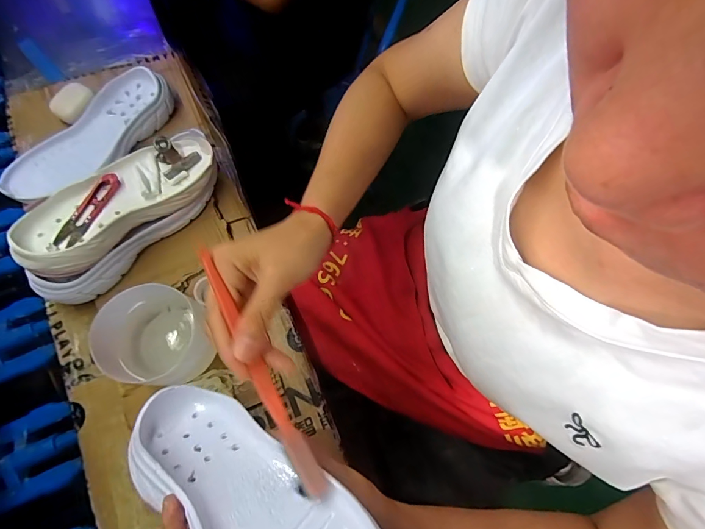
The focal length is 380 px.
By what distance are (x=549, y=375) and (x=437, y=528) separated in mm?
151

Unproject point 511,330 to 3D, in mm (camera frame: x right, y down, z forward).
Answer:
(109, 45, 260)

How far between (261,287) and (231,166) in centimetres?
34.8

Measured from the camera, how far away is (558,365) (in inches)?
9.11

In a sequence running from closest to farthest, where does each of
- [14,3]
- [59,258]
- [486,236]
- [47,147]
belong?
[486,236]
[59,258]
[47,147]
[14,3]

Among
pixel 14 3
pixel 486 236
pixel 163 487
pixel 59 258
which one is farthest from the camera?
pixel 14 3

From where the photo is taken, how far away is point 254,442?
0.890ft

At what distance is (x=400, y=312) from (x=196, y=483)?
0.271 metres

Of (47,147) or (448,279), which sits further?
(47,147)

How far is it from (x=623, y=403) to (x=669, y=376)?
0.025 meters

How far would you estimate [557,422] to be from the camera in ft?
0.747

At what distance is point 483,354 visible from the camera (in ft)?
0.895

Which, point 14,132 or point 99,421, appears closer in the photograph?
point 99,421

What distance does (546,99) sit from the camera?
228mm

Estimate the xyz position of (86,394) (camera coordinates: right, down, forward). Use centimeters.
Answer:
(-29.3, 14.3, 41.8)

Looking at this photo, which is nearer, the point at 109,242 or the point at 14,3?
the point at 109,242

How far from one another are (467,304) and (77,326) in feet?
1.431

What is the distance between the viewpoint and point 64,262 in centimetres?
38.1

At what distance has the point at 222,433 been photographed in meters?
0.284

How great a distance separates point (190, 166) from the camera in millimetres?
470

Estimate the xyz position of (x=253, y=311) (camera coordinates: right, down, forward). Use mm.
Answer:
(-65, 31, 248)

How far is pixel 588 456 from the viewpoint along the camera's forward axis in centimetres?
21.7

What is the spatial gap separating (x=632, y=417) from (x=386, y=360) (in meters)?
0.273
